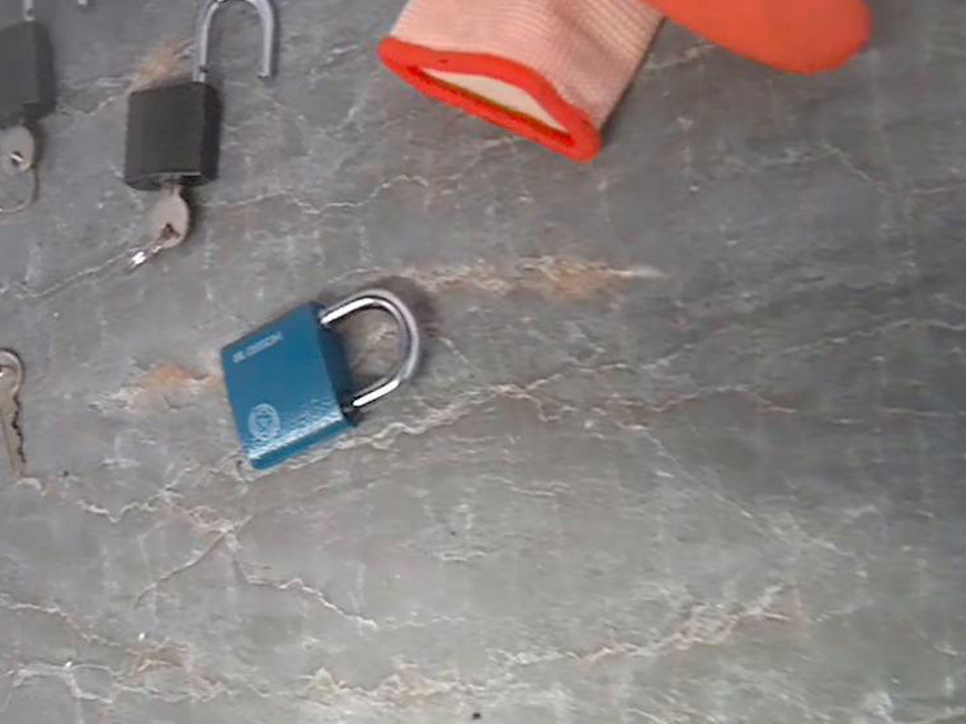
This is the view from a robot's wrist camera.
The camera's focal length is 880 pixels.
Right or left: which direction should I push the blue padlock to widen its gap from the photo's centre line? left
Which side edge, left or right, would the blue padlock leave the frame through if it took the shortest horizontal path out? left
